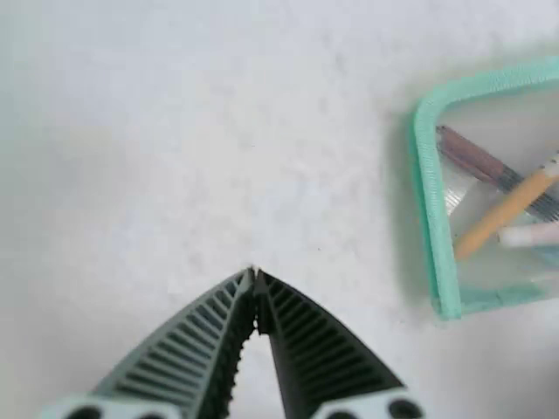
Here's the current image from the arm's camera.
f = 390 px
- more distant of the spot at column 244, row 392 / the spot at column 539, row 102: the spot at column 244, row 392
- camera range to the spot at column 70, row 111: 23 cm
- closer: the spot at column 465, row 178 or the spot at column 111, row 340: the spot at column 465, row 178
